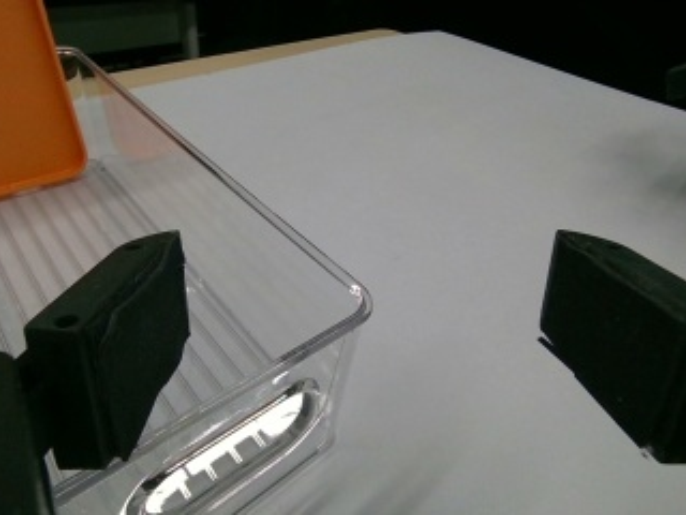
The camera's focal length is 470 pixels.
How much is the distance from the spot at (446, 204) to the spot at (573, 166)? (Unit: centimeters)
15
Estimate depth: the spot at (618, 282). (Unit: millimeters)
81
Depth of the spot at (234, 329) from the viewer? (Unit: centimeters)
21
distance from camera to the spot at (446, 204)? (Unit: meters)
0.32
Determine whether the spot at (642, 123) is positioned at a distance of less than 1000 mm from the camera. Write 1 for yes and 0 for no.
1
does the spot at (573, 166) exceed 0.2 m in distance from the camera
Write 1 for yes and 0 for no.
1
